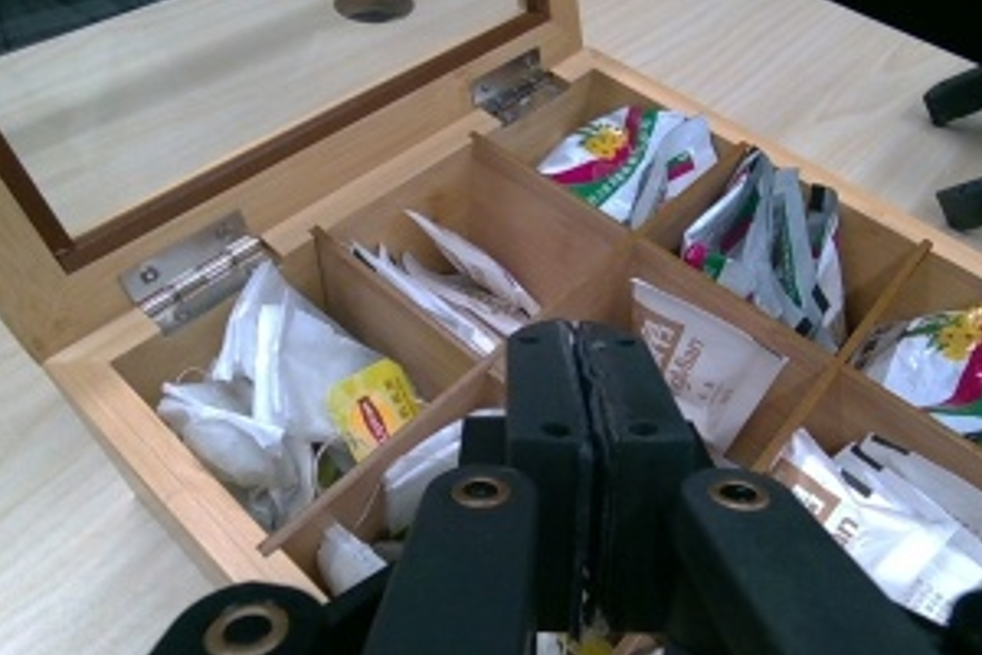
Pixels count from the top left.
the metal hinge at x=184, y=280 how wide
Measure in meters.

0.020 m.

How long is the metal hinge at x=184, y=280 in actual size? Measure in meters.

0.037 m.

